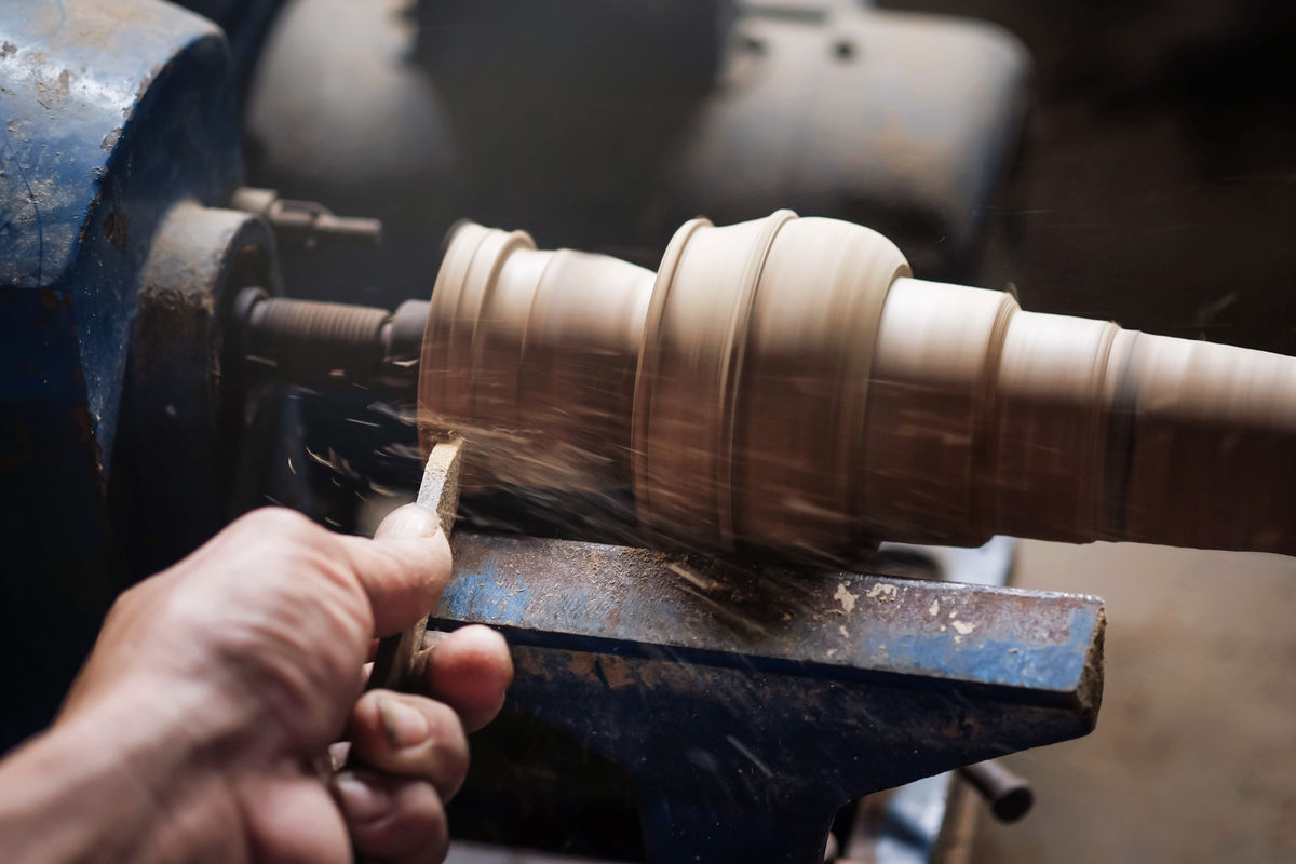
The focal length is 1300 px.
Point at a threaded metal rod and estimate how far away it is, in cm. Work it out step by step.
Pixel: (328, 339)
Edges: (234, 329), (419, 348)
Size in the image = sqrt((419 - 234)^2 + (348 - 329)^2) = 186 px
True size: about 7.5 cm
Depth = focal length * true size / size in the image = 1300 * 7.5 / 186 = 52.4 cm
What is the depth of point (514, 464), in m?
0.457
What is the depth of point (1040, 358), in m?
0.401
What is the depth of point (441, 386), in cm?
45.4
